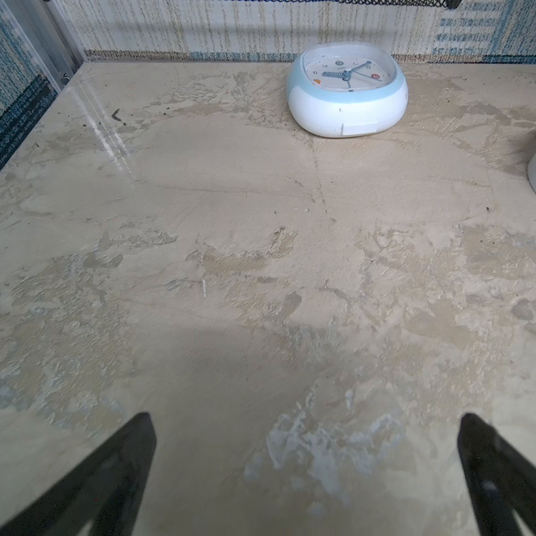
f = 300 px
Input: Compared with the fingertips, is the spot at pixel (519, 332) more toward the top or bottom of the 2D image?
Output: top
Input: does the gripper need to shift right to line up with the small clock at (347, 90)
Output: yes
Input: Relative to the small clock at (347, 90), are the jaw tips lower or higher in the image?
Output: lower
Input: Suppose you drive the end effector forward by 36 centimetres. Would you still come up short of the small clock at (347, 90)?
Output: no
